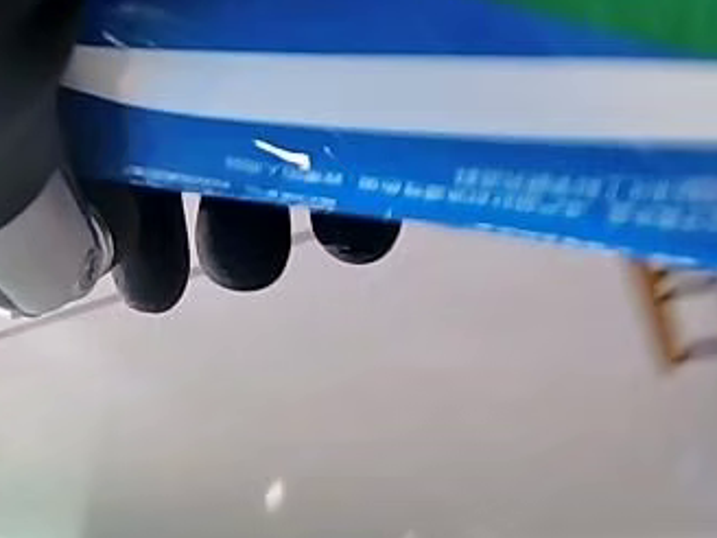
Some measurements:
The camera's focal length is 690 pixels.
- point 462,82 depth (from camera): 8 centimeters
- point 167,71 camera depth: 9 centimeters
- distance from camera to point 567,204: 8 centimeters
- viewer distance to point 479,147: 8 centimeters
